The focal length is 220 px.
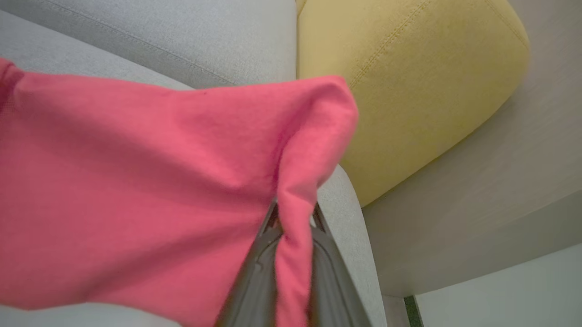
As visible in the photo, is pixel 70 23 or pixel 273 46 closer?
pixel 70 23

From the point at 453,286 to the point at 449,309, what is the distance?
71mm

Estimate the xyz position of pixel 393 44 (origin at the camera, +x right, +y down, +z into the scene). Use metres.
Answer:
(0.161, -0.218, 0.349)

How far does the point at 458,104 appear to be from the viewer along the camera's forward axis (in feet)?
1.320

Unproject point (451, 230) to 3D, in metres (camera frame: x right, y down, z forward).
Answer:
(0.344, 0.107, 0.476)

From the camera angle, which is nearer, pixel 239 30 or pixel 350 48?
pixel 350 48

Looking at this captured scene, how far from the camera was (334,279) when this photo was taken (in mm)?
61

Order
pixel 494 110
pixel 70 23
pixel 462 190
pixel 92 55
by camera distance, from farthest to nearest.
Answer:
1. pixel 462 190
2. pixel 494 110
3. pixel 70 23
4. pixel 92 55

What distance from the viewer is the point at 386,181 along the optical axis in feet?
1.863

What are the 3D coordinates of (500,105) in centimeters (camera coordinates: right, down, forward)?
(39.7, -14.5, 41.0)

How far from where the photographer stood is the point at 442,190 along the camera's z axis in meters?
0.504

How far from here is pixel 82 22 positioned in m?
0.340

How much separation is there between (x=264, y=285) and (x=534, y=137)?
560 millimetres

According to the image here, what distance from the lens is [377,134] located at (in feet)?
1.466

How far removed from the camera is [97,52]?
0.863 feet

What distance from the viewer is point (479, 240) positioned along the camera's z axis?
17.61 inches

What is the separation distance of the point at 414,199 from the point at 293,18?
0.831 m

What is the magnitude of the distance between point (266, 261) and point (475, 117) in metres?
0.532

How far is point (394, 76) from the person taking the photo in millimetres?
371

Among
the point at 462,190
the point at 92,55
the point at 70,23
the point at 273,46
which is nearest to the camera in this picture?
the point at 92,55

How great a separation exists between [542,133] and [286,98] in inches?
20.70

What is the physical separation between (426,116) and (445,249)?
28.9 cm

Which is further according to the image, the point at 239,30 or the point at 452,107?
the point at 239,30
